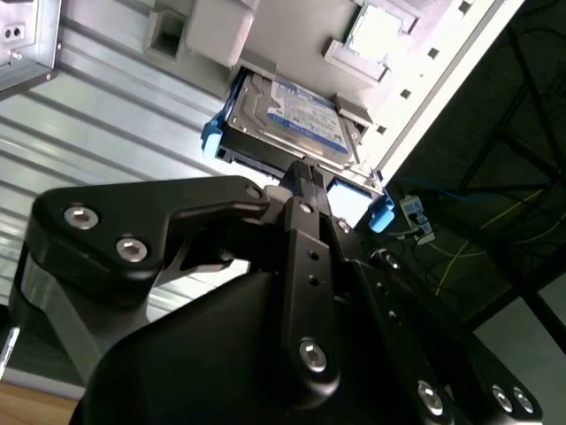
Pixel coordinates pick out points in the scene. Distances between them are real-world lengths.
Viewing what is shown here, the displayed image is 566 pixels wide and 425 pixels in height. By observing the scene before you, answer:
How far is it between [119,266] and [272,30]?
0.920 feet

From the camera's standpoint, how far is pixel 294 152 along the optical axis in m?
0.20

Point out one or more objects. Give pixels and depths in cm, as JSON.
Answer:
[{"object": "grey fixture block", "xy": [264, 36], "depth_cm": 29.6}, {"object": "disk", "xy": [292, 111], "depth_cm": 24.5}]

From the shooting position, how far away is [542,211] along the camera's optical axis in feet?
4.35

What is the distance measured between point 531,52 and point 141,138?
119.7cm

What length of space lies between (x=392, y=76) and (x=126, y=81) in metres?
0.24

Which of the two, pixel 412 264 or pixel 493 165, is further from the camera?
pixel 412 264

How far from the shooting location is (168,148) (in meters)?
0.36

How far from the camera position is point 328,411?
63 mm

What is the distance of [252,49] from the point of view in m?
0.30

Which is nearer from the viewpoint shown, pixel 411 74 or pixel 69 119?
pixel 411 74

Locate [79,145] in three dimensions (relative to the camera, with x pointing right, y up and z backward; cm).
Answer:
(-21.1, 6.8, -36.1)

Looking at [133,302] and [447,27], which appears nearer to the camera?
[133,302]

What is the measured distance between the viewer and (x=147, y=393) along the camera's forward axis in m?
0.05

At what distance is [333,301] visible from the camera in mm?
82

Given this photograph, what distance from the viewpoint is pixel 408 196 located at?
51.95 inches

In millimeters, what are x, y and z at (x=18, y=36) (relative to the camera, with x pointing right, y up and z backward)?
(-207, 136, -272)

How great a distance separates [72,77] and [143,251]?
33.0cm
